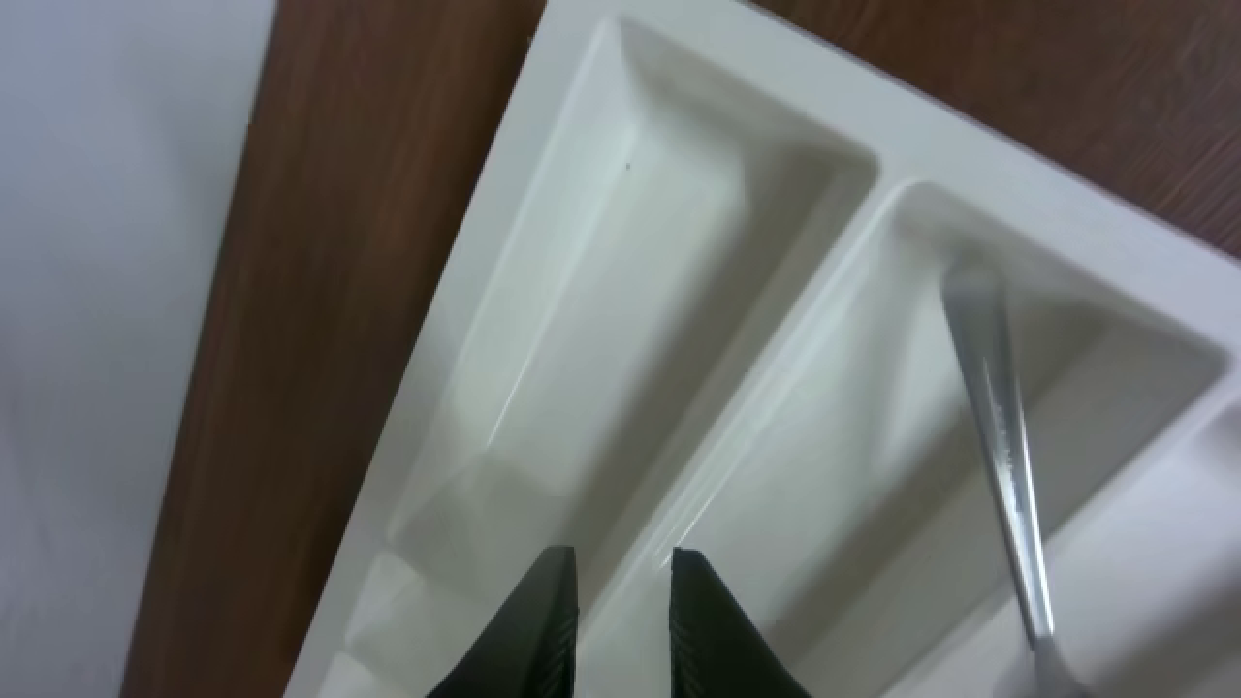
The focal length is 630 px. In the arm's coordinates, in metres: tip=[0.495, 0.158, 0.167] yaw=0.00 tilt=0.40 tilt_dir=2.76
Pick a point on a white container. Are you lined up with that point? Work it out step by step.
White container: pixel (683, 384)
Spot straight below the gripper: (758, 353)
Gap right in the picture ≈ -0.036 m
Gap up in the picture ≈ -0.030 m
Picture right, in the arm's axes = (cos(yaw), sin(yaw)) = (cos(0.00), sin(0.00)) = (1.000, 0.000)
Picture up, in the arm's axes = (-sin(yaw), cos(yaw)) = (0.000, 1.000)
Move = gap right × picture right + gap up × picture up = -0.036 × (1.000, 0.000) + (-0.030) × (0.000, 1.000) = (-0.036, -0.030) m
Target = tip + move = (0.495, 0.158) + (-0.036, -0.030) = (0.459, 0.128) m
Distance to move = √((-0.036)² + (-0.030)²) = 0.047 m
Lined up (within 0.02 m)? 0.047 ≥ 0.02, so no
